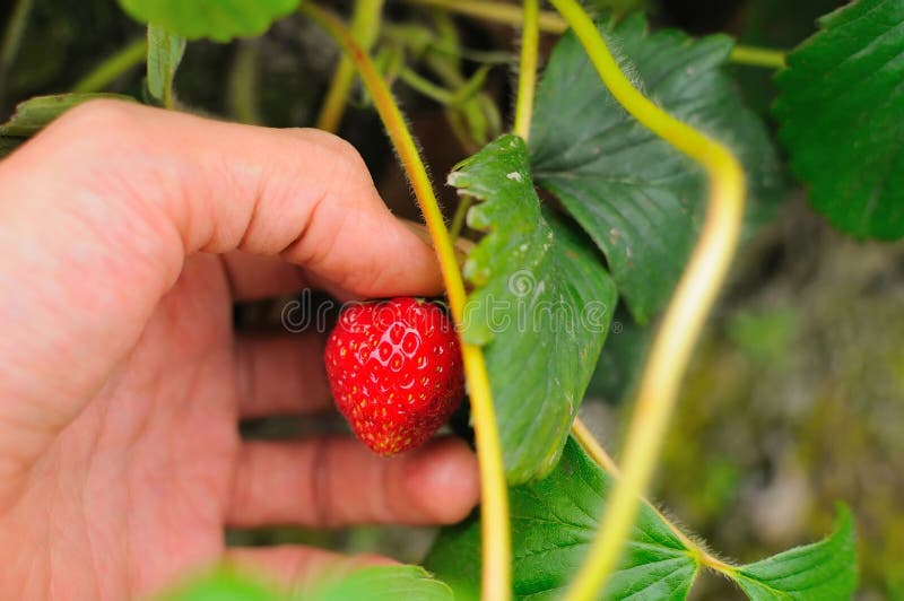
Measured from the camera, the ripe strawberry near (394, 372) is 237 mm away.
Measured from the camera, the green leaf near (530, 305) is 219 mm away.
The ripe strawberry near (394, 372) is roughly 24 mm across.
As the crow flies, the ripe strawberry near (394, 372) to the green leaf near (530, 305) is 32 mm.
